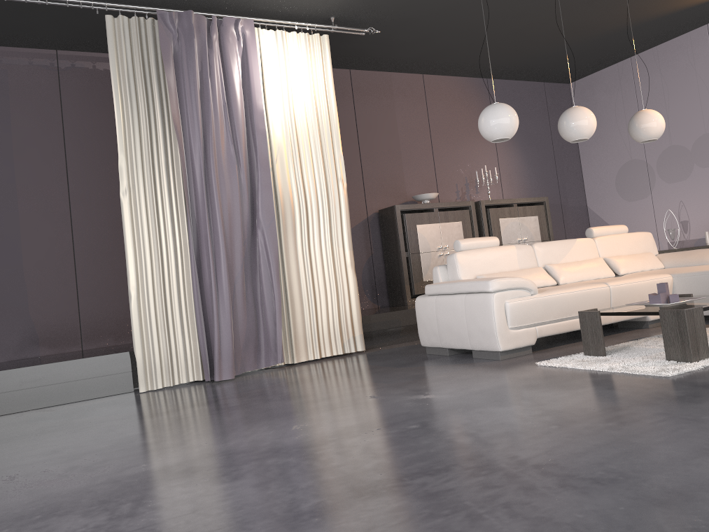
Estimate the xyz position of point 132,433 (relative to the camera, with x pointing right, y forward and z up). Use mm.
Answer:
(-1108, 3143, -836)

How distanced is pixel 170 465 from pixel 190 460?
0.08m

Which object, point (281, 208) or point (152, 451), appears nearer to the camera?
point (152, 451)

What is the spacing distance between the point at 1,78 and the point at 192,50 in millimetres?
1887

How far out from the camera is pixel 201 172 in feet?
15.4

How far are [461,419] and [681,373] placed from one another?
1.19 meters

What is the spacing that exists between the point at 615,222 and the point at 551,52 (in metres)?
2.44

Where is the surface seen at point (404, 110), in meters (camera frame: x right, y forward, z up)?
(0.59, 7.22, 1.83)

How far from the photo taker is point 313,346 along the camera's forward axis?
17.1 feet

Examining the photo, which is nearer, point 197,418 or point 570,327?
point 197,418

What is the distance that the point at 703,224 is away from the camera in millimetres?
7091

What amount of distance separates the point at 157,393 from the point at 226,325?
67 centimetres

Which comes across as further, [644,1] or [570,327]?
[644,1]

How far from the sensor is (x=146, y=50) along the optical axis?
473cm

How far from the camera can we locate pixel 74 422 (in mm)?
3661

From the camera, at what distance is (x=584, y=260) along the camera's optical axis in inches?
211

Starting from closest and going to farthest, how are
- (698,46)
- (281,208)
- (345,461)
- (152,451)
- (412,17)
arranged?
(345,461) < (152,451) < (281,208) < (412,17) < (698,46)

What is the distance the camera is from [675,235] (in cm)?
740

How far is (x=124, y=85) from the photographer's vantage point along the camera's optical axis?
4645 millimetres

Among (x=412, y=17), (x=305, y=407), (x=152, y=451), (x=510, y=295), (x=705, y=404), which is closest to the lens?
(x=705, y=404)

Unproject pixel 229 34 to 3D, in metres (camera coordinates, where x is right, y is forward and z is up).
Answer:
(-1.01, 4.90, 1.86)

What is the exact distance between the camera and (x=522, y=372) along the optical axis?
3559 mm

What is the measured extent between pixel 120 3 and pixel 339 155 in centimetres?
213
